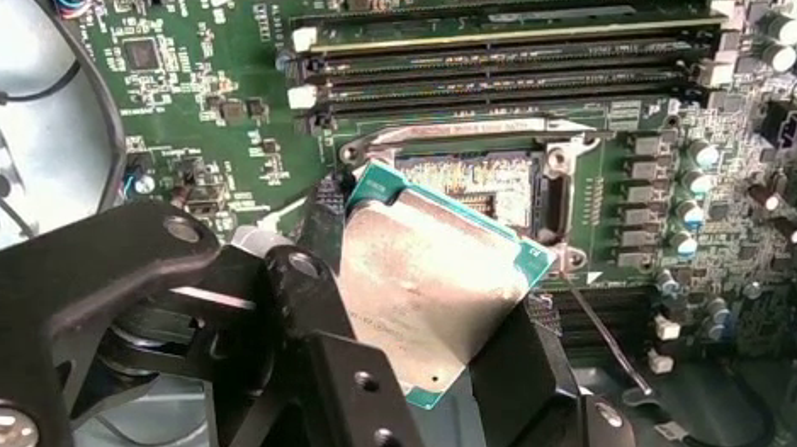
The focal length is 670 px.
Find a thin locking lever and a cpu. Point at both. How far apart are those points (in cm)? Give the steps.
Thin locking lever: pixel (609, 340), depth ~ 31.4 cm
Cpu: pixel (430, 288), depth ~ 14.0 cm
Offset in the image plane ~ 9.9 cm
Depth offset = 31.4 - 14.0 = 17.4 cm
Total distance = sqrt(offset in the image plane**2 + depth offset**2) = sqrt(9.9**2 + 17.4**2) = 20.0 cm
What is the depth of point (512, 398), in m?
0.134
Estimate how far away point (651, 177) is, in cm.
26.8
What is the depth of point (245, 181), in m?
0.279
